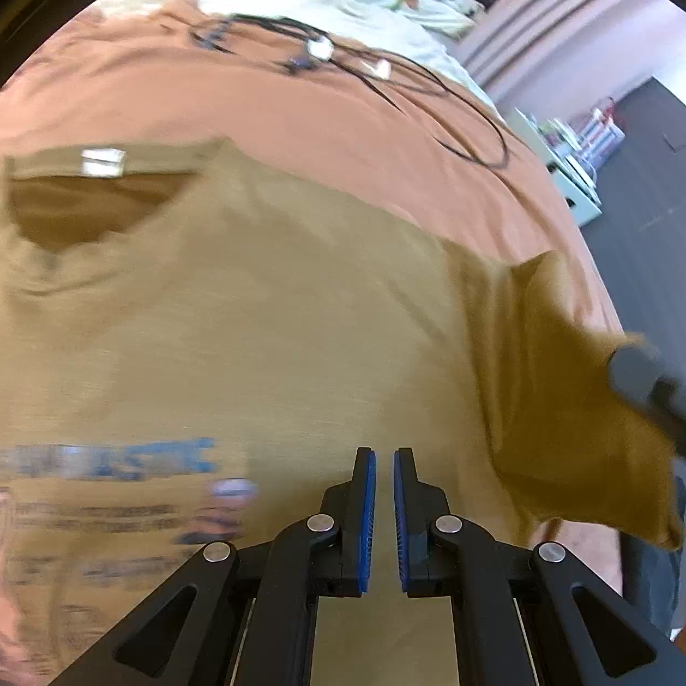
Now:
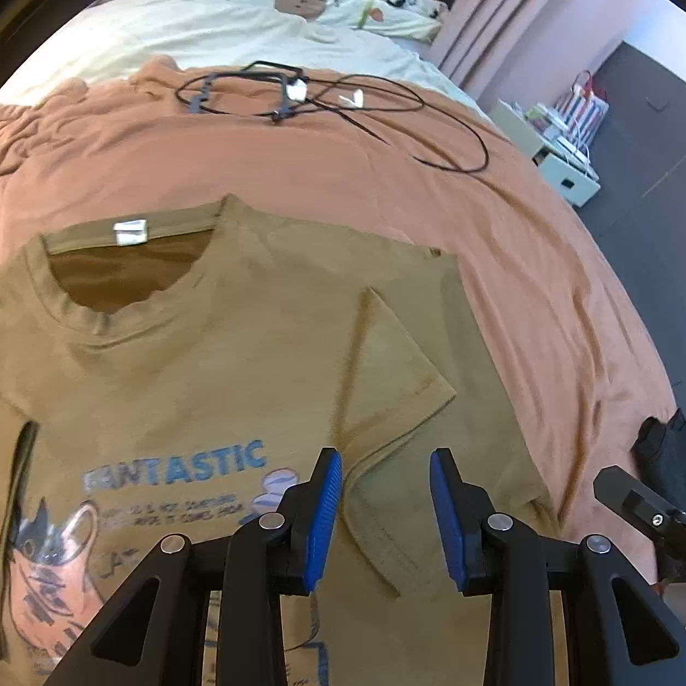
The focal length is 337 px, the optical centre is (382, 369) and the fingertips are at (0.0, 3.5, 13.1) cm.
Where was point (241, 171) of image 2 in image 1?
[243, 116]
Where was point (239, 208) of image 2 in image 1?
[231, 154]
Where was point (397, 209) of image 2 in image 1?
[406, 185]
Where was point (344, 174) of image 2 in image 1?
[356, 137]
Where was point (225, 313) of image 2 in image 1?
[191, 271]
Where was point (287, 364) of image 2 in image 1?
[255, 343]
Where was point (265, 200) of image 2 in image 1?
[263, 151]
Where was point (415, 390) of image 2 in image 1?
[402, 392]
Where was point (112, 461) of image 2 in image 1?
[34, 441]
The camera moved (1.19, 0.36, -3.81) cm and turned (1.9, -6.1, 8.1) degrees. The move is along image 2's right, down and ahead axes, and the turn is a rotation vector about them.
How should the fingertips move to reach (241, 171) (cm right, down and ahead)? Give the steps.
Same point in image 1: (243, 116)
Lens distortion: too large to triangulate
Depth by eye ≈ 23.4 cm
Right of the camera ≈ -12.0 cm
Down from the camera ≈ -16.9 cm
Offset = (right, down, depth) - fingertips = (-12.0, -16.9, 23.4) - (0.0, 3.5, 13.1) = (-12.0, -20.4, 10.3) cm
Would closing now pinch that exact spot? no
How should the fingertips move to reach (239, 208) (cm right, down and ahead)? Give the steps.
Same point in image 1: (231, 154)
Lens distortion: too large to triangulate
Depth by eye ≈ 22.3 cm
Right of the camera ≈ -11.1 cm
Down from the camera ≈ -12.5 cm
Offset = (right, down, depth) - fingertips = (-11.1, -12.5, 22.3) - (0.0, 3.5, 13.1) = (-11.1, -16.0, 9.2) cm
Would closing now pinch that exact spot? no
